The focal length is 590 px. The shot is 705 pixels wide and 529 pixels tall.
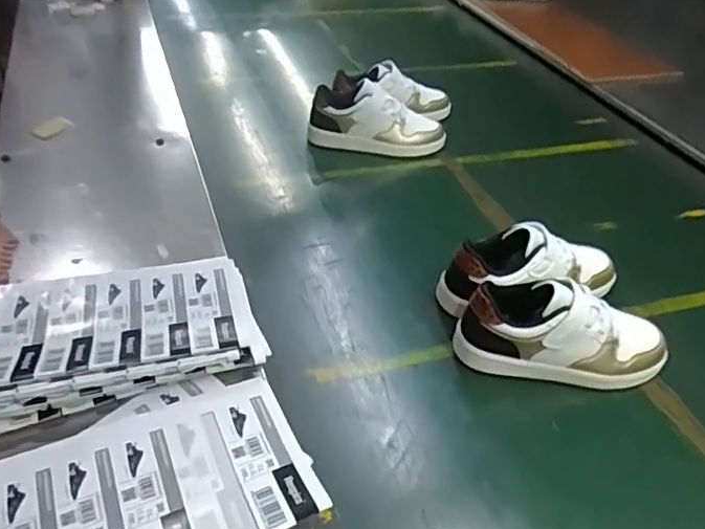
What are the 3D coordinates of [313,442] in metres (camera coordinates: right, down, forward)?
(-0.034, 0.156, 0.526)

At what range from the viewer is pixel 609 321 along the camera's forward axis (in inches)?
23.56

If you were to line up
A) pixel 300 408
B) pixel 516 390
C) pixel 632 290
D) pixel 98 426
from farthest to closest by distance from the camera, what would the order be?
pixel 632 290
pixel 516 390
pixel 300 408
pixel 98 426

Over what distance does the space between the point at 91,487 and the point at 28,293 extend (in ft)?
0.764

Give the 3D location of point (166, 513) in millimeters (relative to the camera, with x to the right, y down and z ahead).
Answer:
(-136, 181, 432)

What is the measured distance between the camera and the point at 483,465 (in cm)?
54.3

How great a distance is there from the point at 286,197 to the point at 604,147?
0.561m

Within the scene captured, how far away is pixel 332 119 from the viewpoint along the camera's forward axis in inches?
34.83

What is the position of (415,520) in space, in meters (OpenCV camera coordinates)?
(0.050, 0.206, 0.489)

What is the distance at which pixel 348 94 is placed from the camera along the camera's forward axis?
2.934 feet

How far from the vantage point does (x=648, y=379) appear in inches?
24.35

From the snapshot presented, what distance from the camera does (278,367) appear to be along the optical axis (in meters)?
0.591

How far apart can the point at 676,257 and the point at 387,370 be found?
0.441 m

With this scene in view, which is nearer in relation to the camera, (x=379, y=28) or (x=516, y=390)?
(x=516, y=390)

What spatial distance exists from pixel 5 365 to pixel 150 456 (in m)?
0.157

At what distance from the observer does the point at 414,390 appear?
1.942 feet

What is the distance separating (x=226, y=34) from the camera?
1307 millimetres

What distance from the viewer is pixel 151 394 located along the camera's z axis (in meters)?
0.510

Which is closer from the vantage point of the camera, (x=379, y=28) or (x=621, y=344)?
(x=621, y=344)

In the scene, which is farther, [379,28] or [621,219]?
[379,28]

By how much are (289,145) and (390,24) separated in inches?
22.92

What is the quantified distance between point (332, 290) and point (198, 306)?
15.9 cm

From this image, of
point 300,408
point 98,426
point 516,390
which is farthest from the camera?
point 516,390
